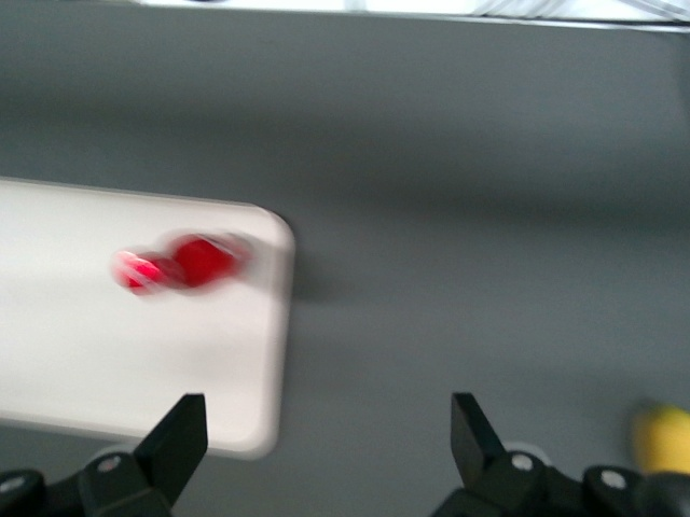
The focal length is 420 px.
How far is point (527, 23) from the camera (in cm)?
41.8
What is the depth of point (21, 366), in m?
0.46
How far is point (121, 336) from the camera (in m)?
0.45
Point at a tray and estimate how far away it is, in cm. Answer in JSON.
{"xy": [130, 367], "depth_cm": 45.6}
